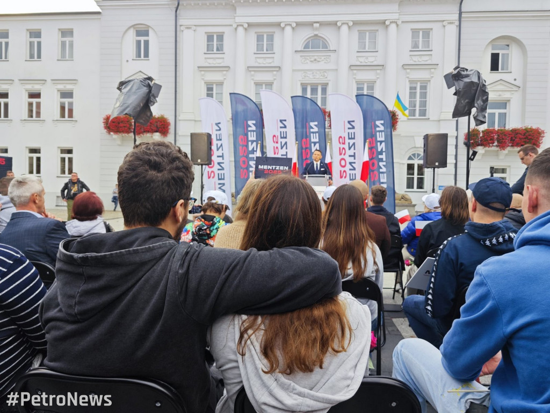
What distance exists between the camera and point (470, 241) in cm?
259

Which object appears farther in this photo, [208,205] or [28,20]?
[28,20]

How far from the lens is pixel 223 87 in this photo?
2188 centimetres

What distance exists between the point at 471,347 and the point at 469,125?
29.4 feet

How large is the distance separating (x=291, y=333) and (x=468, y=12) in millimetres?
23390

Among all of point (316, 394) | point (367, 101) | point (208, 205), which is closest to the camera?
point (316, 394)

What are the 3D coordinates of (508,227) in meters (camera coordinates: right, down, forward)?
(1.45, 0.13, 2.57)

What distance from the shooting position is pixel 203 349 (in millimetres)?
1405

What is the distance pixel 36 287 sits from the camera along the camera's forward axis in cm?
178

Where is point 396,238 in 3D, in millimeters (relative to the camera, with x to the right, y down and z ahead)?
(1437, 379, 4941)

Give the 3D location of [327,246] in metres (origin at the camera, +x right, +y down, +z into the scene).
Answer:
(0.39, 0.29, 3.05)

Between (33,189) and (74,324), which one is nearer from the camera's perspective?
(74,324)

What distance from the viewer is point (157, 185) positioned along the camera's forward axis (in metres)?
1.43

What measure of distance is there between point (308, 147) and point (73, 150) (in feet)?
49.5

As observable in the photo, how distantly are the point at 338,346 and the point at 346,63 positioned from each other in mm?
21501

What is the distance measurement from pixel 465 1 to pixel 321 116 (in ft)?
43.5

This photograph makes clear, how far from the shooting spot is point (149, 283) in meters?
1.26

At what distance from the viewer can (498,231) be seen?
2.55m

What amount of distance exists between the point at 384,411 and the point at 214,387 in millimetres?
629

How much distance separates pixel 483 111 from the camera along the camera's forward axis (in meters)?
9.20

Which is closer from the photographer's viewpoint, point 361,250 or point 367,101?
point 361,250

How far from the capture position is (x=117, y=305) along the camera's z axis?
1.28 meters

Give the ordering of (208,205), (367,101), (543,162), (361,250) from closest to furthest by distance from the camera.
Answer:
(543,162)
(361,250)
(208,205)
(367,101)
